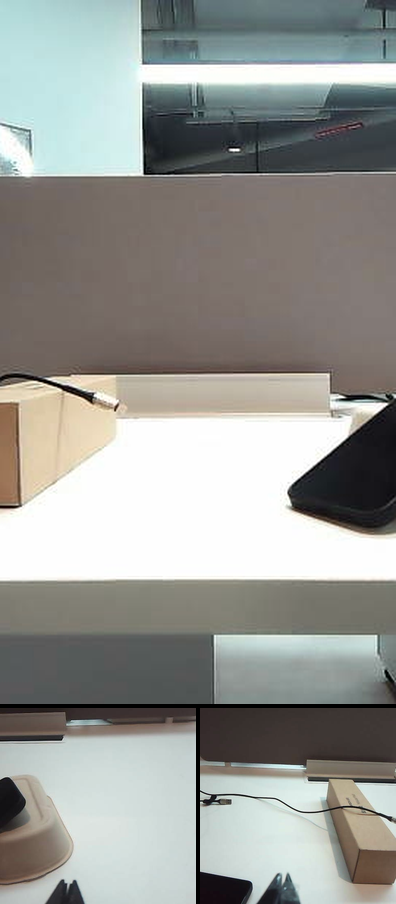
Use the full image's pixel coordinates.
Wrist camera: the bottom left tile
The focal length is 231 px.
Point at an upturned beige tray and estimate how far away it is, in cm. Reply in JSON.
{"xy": [34, 841], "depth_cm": 26.4}
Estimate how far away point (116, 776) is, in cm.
46.7
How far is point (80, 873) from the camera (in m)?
0.272
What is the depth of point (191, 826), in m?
0.332
